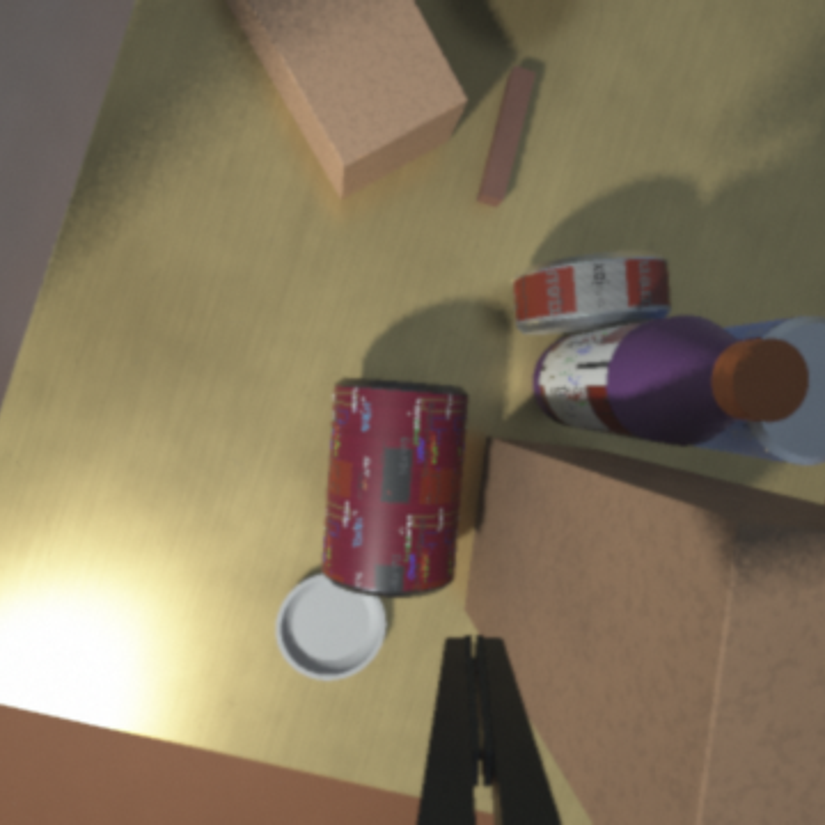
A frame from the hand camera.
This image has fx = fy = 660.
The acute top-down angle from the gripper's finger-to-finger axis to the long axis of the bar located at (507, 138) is 76 degrees.
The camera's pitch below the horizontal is 82 degrees.
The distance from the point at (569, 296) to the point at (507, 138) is 4.7 inches.
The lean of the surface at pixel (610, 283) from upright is 81 degrees.
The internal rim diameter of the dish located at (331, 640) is 2.3 inches.
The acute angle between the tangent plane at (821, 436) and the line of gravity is 90 degrees.
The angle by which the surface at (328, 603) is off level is 0 degrees.
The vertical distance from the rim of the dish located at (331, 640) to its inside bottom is 0.3 inches.
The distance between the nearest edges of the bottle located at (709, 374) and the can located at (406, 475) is 2.0 inches.
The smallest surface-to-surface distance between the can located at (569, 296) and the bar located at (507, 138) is 1.8 inches.
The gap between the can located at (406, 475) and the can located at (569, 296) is 1.8 inches.
